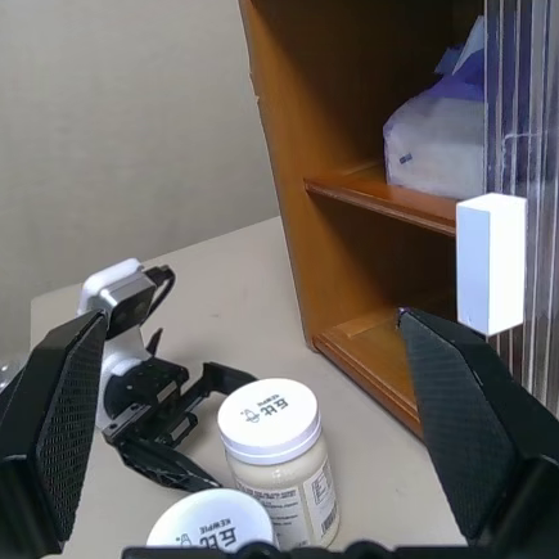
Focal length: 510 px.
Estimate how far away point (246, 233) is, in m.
0.680
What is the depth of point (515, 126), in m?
0.180
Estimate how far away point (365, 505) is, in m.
0.289
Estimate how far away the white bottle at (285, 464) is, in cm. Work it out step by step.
True span ≈ 4.7 cm
Endpoints: (234, 475), (327, 456)
Span in the image = √((327 − 234)² + (475 − 456)²) = 95 px
Distance from the camera = focal length × true span ÷ span in the image = 510 × 4.7 ÷ 95 = 25.2 cm
